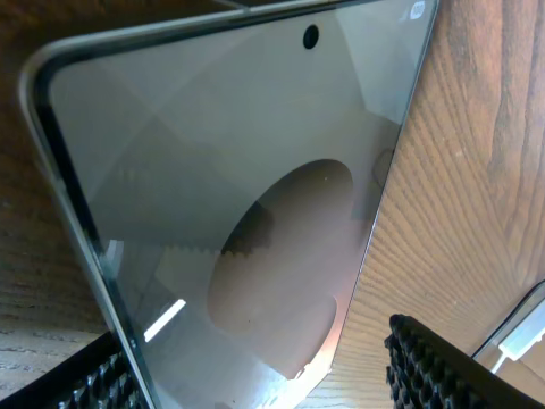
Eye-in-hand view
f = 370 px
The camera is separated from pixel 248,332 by 10.0 centimetres.
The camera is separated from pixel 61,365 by 6.7 centimetres.
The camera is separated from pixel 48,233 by 6.8 centimetres.
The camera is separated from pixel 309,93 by 6.6 centimetres.
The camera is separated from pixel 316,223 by 9.2 centimetres.
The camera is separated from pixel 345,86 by 7.1 centimetres.
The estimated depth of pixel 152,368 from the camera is 8.4 centimetres.
